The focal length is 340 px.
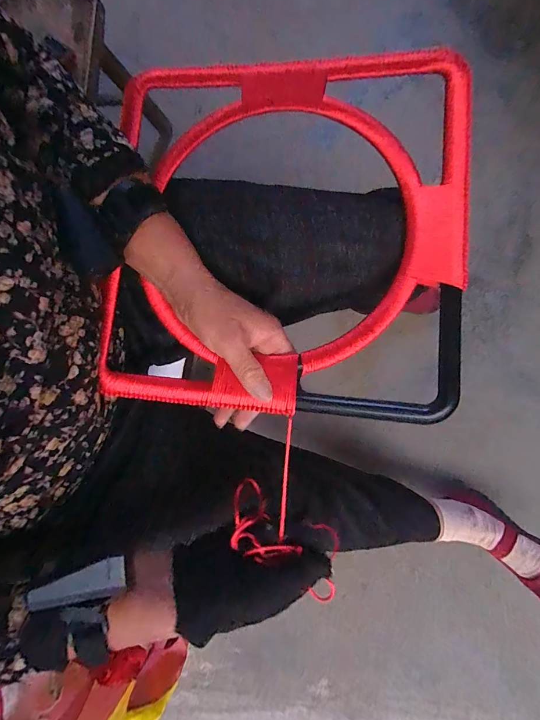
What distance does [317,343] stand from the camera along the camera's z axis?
2.548 ft

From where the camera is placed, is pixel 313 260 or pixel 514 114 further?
pixel 514 114

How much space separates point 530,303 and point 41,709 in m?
1.190

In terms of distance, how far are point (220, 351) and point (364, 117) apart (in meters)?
0.259

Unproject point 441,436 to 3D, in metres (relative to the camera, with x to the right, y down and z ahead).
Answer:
(0.386, 0.157, 0.809)

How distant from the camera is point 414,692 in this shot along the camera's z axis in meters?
0.804

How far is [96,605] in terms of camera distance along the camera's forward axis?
28.1 cm

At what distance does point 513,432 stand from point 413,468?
23.5 cm

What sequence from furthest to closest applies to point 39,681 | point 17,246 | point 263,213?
1. point 39,681
2. point 263,213
3. point 17,246

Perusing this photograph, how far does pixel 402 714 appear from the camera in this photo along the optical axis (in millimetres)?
806

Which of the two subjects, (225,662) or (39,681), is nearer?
(39,681)

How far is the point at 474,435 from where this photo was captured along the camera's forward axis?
2.637 ft

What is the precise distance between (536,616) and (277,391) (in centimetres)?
85.1

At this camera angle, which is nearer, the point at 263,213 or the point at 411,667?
the point at 263,213

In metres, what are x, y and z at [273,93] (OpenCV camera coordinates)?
(0.004, -0.272, 0.315)

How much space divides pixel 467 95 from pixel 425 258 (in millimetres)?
158

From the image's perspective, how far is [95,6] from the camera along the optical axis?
1.730 ft

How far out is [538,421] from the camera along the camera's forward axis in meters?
0.799

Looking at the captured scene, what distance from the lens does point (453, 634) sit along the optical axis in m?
0.796

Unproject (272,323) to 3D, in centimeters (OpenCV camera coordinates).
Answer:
(0.2, -3.7, 30.5)

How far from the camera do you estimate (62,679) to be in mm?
641

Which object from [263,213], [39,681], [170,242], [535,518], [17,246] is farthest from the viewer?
[535,518]

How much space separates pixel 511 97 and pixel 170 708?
1.741 metres
